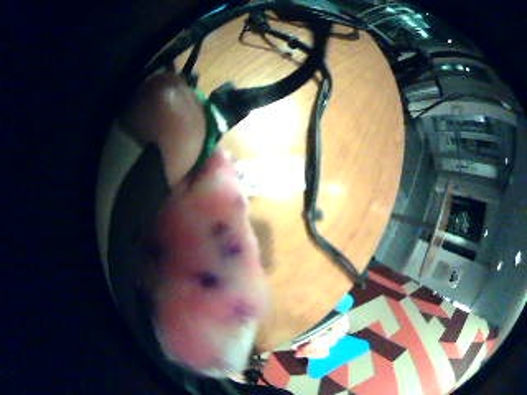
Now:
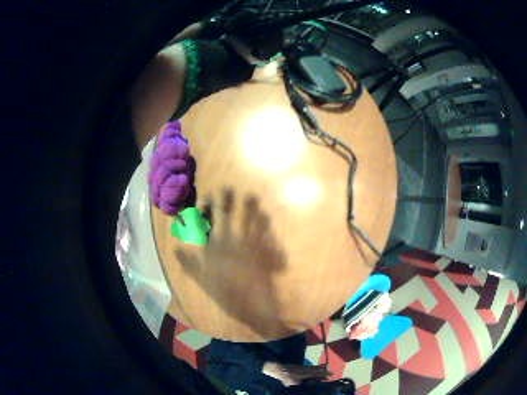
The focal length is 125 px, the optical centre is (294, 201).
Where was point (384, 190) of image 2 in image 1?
[384, 179]
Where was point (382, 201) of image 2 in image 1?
[376, 202]
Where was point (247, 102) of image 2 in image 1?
out of view
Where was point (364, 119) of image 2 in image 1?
[363, 60]
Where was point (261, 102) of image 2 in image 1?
out of view
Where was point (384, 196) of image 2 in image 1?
[381, 193]
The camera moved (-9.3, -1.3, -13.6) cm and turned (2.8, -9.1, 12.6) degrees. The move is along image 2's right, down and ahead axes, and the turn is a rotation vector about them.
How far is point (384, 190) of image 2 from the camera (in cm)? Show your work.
In image 1: (384, 179)
Lens distortion: too large to triangulate
Depth: about 22.9 cm
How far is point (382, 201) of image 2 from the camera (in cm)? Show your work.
In image 1: (376, 202)
Lens distortion: too large to triangulate
Depth: about 23.0 cm
